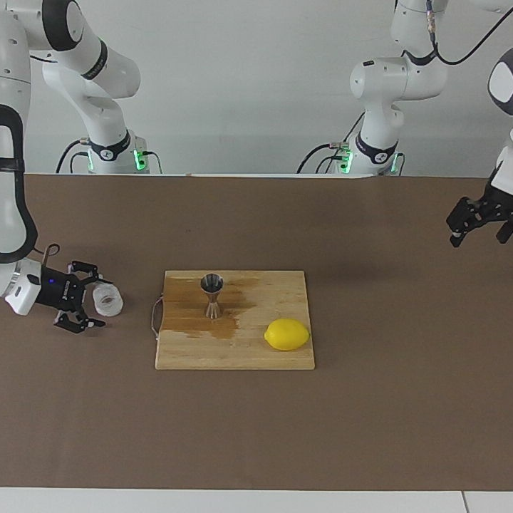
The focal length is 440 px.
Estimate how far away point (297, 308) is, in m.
0.980
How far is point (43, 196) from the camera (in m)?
1.198
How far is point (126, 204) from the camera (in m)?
1.179
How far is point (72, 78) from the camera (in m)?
1.104
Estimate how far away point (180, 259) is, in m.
1.077
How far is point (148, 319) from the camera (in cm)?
97.3
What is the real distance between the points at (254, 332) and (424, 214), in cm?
58.2
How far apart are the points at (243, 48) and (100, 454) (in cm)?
140.1
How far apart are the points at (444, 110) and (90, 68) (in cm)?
146.7
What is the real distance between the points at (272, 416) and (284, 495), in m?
0.138
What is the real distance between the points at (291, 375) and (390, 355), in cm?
22.1
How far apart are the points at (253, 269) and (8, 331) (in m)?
0.563
